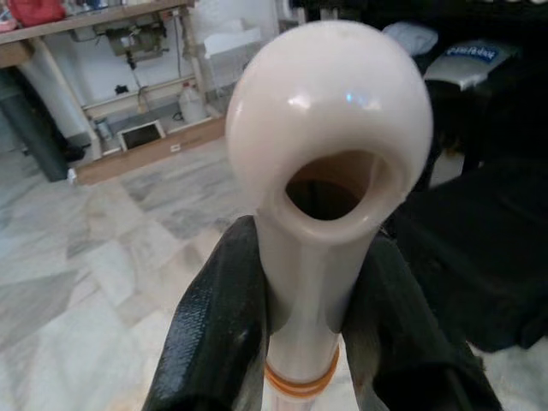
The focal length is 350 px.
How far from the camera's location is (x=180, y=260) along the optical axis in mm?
1172

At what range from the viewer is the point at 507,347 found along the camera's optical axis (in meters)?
0.836

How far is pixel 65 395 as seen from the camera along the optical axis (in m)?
0.866

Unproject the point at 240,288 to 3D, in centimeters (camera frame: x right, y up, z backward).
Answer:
(-0.7, -1.5, -6.4)

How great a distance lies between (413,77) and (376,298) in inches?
1.62

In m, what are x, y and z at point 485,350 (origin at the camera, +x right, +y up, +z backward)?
(0.495, -0.351, -0.834)

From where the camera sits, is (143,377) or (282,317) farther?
(143,377)

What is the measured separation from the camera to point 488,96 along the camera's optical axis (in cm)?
89.4

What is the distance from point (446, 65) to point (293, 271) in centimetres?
109.3

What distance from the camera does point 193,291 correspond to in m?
0.065

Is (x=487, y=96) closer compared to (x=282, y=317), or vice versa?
(x=282, y=317)

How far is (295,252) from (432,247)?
2.774ft

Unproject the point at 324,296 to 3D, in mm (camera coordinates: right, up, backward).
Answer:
(9, -18, -69)

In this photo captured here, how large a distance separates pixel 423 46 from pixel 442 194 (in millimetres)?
530

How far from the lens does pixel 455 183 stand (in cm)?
91.8

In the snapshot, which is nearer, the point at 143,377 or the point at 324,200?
the point at 324,200

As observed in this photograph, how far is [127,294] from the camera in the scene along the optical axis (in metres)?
1.091

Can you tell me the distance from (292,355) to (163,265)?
1.150 meters

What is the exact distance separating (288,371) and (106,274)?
1.240 m

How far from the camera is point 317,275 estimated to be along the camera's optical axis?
64 mm

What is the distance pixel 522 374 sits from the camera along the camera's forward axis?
0.798m
